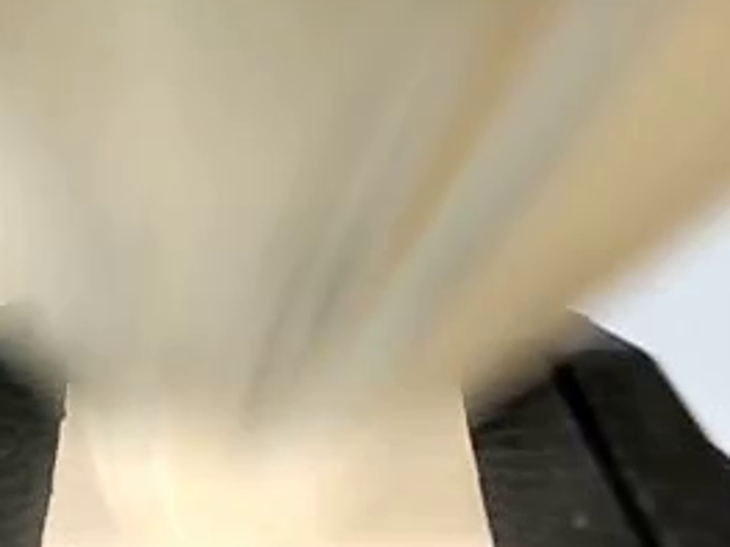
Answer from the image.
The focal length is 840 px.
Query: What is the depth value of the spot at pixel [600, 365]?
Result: Approx. 3.0 inches
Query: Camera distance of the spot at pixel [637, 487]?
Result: Approx. 2.6 inches
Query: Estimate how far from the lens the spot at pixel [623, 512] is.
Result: Approx. 2.6 inches
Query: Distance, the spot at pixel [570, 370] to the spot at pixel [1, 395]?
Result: Approx. 1.9 inches
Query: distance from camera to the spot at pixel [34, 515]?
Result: Approx. 3.0 inches
